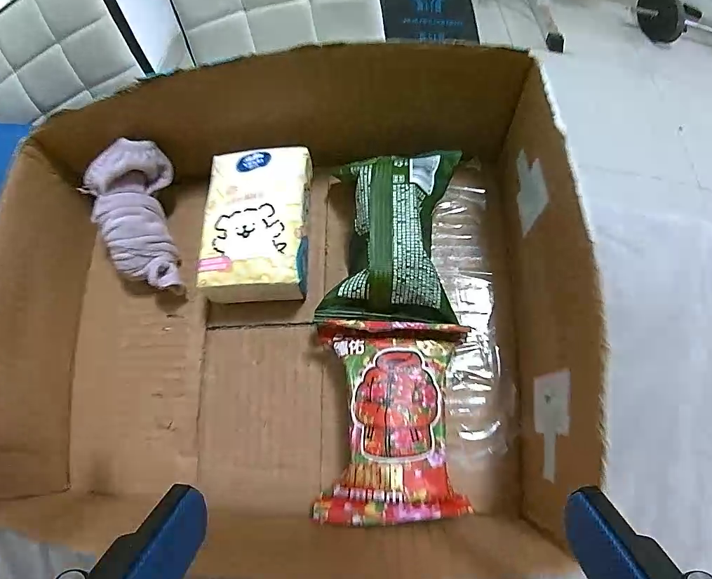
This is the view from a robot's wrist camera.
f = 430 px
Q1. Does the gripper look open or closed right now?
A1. It looks open.

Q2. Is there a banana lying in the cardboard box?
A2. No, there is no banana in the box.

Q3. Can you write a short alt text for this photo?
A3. An open cardboard box holding a rolled-up cloth, a small yellow carton, and green and red packets, seen from above between two gripper fingers.

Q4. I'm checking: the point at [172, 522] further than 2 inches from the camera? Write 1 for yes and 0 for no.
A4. 1

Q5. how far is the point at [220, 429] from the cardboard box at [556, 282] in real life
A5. 8.1 inches

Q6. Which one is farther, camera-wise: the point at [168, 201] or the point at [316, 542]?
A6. The point at [168, 201]

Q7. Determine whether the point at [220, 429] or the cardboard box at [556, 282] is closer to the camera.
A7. The cardboard box at [556, 282]

